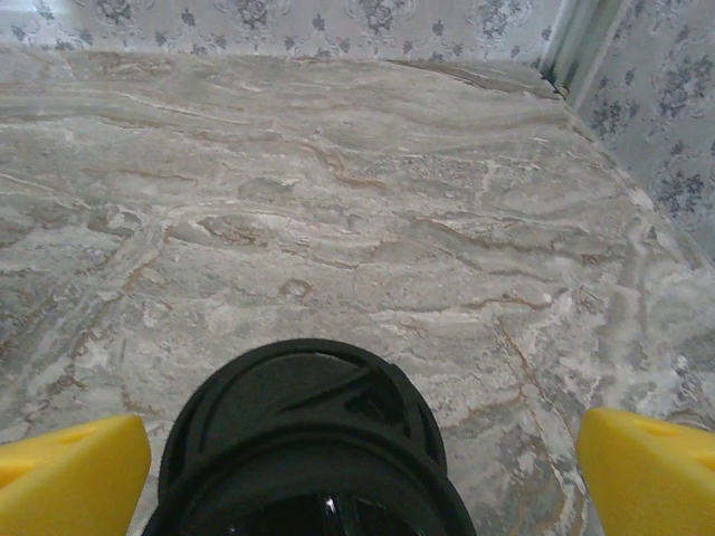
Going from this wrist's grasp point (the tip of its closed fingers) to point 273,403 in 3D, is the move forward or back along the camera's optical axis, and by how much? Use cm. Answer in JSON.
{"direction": "forward", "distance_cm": 3.8}

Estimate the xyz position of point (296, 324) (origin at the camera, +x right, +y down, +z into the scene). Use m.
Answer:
(-0.028, 0.025, 0.194)

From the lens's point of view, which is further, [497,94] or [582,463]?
[497,94]

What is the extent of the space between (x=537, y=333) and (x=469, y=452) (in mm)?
70

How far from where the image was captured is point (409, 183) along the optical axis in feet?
0.891

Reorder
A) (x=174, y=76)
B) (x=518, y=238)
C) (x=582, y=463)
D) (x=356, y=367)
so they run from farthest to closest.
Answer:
(x=174, y=76)
(x=518, y=238)
(x=356, y=367)
(x=582, y=463)

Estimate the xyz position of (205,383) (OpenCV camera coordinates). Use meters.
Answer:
(-0.053, 0.039, 0.149)

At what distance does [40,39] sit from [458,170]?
0.384m

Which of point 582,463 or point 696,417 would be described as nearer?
point 582,463

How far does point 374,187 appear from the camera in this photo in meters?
0.266

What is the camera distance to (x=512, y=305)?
0.212 metres

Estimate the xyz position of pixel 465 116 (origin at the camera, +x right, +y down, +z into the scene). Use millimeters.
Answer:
(82, -118, 337)

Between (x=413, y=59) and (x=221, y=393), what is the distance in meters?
0.409

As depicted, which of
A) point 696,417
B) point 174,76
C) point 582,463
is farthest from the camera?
point 174,76

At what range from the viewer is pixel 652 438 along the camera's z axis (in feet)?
0.245

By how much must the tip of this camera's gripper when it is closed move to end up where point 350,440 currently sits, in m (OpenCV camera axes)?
(-0.003, 0.008, 0.017)

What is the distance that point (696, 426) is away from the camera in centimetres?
17.7

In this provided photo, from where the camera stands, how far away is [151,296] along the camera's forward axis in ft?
0.646

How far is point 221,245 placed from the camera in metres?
0.222

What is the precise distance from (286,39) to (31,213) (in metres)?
0.284

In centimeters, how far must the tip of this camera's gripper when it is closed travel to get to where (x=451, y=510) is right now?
3.7

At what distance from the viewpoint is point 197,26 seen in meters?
0.391

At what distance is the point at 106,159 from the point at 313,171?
4.92 inches

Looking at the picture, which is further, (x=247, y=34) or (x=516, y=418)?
(x=247, y=34)

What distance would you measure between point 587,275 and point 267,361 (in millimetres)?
175

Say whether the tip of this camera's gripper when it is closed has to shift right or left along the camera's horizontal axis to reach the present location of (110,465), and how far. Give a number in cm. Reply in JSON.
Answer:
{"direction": "left", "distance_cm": 4.8}

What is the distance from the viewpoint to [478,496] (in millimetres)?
152
